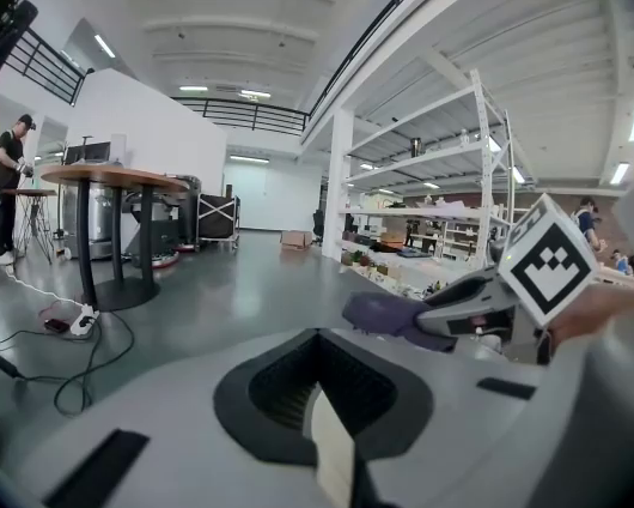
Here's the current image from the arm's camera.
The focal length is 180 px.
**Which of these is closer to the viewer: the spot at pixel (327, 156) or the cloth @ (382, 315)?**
cloth @ (382, 315)

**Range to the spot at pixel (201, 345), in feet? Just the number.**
2.3

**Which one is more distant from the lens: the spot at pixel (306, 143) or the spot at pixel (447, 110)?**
spot at pixel (306, 143)

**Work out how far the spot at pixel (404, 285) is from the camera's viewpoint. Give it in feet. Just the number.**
6.0

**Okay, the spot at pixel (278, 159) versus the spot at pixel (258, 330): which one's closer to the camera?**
spot at pixel (258, 330)

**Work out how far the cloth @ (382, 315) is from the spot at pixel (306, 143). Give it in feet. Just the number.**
15.3

